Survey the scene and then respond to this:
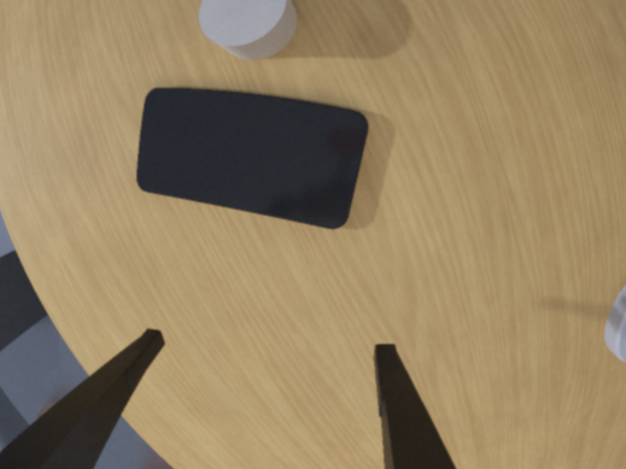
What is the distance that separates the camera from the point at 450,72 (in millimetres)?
152

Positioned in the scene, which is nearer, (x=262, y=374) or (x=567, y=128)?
(x=567, y=128)

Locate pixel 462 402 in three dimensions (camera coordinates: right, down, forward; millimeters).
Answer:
(123, 139, 215)

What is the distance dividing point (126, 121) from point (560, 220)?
302 mm

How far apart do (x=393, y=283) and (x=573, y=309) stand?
0.501 ft

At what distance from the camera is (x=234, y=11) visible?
5.10 inches

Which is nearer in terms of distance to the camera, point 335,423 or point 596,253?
point 596,253

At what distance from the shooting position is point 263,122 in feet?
0.55

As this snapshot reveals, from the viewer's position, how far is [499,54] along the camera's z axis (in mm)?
144

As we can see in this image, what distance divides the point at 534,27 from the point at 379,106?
0.397 ft

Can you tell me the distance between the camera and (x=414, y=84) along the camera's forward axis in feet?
0.52

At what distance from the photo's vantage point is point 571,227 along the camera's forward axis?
0.17 m

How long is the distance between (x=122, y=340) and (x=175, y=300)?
88 mm

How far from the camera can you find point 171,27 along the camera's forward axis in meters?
0.16

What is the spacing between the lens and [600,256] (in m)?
0.17

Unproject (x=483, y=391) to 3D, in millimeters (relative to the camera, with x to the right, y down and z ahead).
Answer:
(139, 128, 210)
